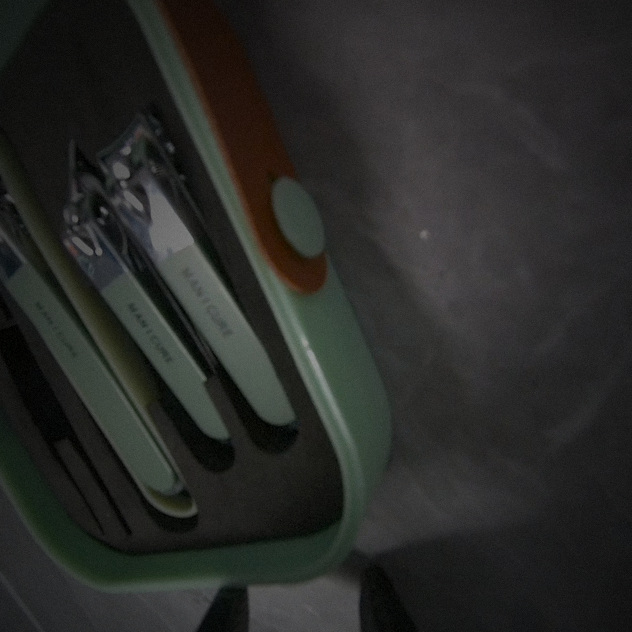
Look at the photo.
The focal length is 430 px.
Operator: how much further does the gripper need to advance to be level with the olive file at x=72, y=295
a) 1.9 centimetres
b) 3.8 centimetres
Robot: a) 1.9 centimetres
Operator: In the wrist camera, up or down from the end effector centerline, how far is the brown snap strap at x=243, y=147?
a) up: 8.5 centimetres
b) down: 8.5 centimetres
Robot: a) up: 8.5 centimetres
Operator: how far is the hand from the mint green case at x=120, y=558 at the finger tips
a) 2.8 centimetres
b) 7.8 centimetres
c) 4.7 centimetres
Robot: c) 4.7 centimetres
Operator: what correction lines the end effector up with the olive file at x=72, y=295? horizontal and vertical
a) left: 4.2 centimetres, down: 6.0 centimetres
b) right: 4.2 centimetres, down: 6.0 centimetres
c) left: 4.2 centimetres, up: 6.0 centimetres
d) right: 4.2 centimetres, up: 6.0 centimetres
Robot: c) left: 4.2 centimetres, up: 6.0 centimetres
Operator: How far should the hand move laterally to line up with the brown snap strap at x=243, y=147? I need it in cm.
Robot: Left: 0.6 centimetres.
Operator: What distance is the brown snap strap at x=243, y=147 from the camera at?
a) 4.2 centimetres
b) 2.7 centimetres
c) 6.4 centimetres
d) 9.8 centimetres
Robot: c) 6.4 centimetres
